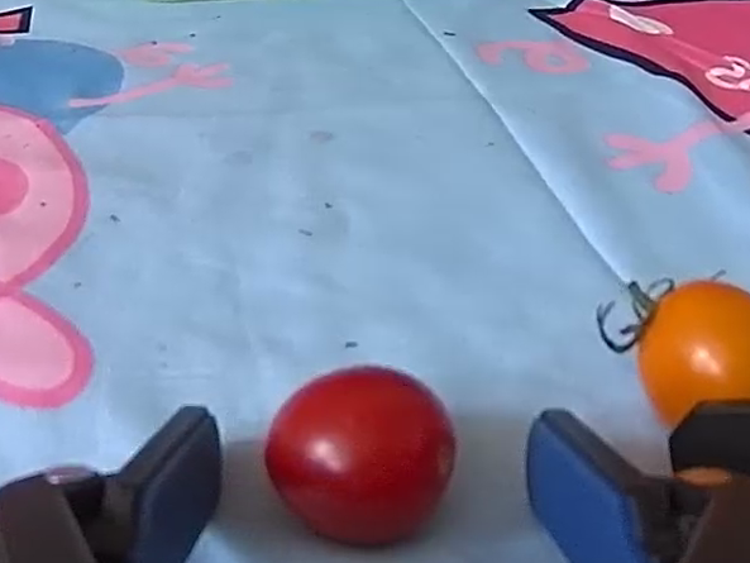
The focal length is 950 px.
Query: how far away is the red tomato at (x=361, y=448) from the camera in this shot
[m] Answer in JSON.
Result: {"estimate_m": 0.138}
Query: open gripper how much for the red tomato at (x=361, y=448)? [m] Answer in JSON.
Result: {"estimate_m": 0.028}
